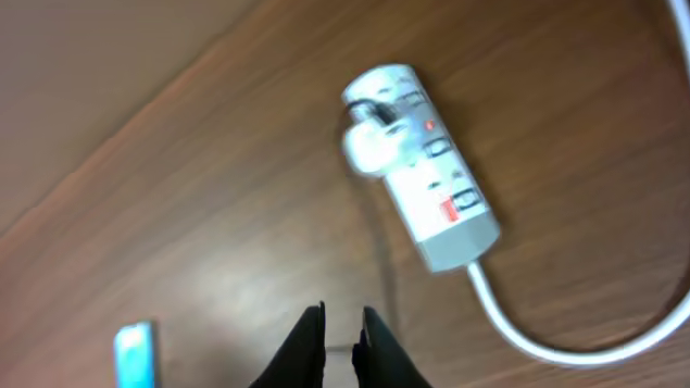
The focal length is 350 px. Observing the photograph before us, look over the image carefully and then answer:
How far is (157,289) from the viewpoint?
46.2 cm

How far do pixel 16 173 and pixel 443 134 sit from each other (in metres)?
0.65

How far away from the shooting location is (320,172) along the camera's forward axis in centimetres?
38.5

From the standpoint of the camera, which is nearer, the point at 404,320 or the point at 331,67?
the point at 404,320

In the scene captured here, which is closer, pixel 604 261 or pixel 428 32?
pixel 604 261

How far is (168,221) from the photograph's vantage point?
47.1 centimetres

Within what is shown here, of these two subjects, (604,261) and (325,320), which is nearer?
(604,261)

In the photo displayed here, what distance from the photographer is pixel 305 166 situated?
0.39 m

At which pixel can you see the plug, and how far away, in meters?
(367, 146), 0.301 meters

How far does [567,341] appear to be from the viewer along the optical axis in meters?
0.27

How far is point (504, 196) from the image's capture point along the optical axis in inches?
11.97

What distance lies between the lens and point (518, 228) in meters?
0.30

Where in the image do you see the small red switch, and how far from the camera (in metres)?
(449,210), 0.299 metres

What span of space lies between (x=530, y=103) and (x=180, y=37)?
0.44 meters

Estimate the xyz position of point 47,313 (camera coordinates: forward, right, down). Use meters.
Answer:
(0.558, -0.479, 0.192)

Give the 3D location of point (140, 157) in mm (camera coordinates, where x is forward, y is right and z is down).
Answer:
(517, -303, -55)

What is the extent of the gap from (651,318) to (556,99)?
181 millimetres

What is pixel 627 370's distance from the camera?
25.4 cm

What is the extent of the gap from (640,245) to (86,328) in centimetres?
67.1
